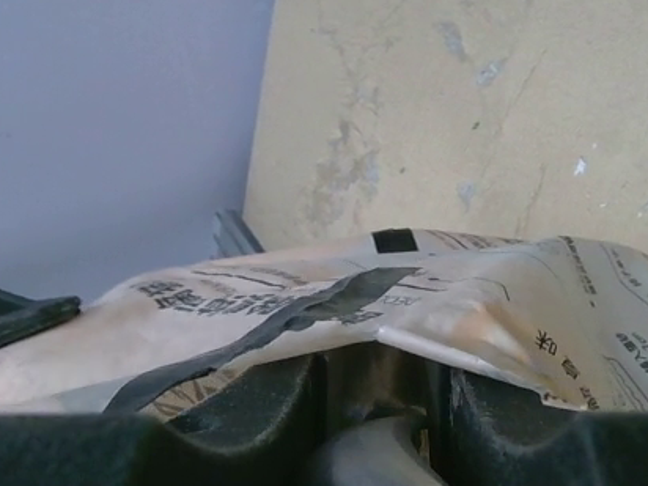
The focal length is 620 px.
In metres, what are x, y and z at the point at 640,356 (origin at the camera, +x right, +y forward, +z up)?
(0.093, 0.172, -0.033)

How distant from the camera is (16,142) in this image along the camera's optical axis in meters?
0.604

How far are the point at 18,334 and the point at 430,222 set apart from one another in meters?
0.269

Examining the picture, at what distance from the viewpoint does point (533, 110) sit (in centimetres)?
31.0

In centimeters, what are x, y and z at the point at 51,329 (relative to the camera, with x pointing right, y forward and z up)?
(-7.4, 17.7, -2.4)

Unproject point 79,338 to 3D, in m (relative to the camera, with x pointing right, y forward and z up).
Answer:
(-0.063, 0.167, -0.025)

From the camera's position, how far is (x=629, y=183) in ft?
0.856

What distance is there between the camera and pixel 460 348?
0.324 feet

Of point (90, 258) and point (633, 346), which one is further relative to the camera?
point (90, 258)

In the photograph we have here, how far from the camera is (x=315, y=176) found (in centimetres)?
53.7

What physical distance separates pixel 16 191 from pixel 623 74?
1.846ft

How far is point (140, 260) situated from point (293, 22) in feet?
1.055

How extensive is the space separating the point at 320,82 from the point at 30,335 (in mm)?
390

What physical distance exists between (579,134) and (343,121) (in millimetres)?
234

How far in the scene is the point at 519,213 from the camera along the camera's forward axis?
0.322 meters

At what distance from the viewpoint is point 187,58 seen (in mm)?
628

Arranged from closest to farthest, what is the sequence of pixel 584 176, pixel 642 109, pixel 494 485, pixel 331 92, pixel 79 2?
pixel 494 485 < pixel 642 109 < pixel 584 176 < pixel 331 92 < pixel 79 2

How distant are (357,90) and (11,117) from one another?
333mm

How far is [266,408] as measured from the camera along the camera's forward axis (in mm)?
82

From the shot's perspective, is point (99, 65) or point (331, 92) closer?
point (331, 92)

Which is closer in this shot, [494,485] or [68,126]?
[494,485]

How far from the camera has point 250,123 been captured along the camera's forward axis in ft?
2.257

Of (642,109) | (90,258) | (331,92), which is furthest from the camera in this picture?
(90,258)
